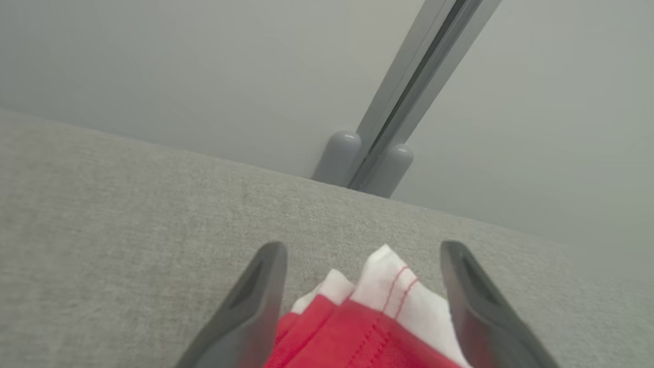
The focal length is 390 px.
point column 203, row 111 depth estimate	17.0 inches
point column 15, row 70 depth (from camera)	15.5 inches
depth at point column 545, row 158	20.0 inches
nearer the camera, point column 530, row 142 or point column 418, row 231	point column 418, row 231
